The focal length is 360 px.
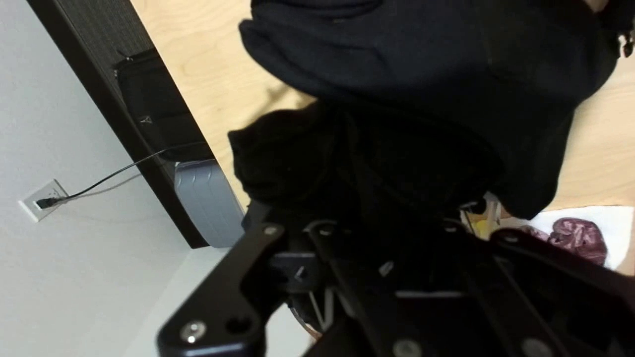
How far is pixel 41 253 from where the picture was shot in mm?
962

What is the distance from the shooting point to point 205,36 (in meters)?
0.383

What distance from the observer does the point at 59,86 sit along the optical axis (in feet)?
3.664

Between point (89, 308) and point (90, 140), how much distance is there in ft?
1.704

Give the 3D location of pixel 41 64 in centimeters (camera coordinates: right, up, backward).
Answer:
(-82.4, 34.2, -107.8)

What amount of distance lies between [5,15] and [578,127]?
1.368m

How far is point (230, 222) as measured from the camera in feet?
4.020

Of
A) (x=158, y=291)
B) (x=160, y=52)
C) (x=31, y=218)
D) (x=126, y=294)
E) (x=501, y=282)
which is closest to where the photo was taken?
(x=501, y=282)

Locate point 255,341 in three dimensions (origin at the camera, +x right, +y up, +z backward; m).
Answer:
(-0.015, -0.038, -0.085)

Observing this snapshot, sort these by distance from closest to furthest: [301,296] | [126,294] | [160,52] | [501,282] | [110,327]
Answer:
1. [501,282]
2. [301,296]
3. [160,52]
4. [110,327]
5. [126,294]

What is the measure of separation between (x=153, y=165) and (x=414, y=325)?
4.656 feet

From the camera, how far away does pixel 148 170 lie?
53.16 inches

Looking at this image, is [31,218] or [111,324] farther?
[111,324]

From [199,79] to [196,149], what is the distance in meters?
0.734

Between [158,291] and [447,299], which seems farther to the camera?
[158,291]

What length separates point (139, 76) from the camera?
1026mm

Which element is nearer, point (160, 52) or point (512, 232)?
point (512, 232)

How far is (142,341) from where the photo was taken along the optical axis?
113.6cm

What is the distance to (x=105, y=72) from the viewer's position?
4.013 ft

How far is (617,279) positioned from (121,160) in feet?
4.625

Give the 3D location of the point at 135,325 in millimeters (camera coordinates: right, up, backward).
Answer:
(-591, -466, -1166)

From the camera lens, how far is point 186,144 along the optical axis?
109.3 centimetres

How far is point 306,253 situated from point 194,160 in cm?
113.5
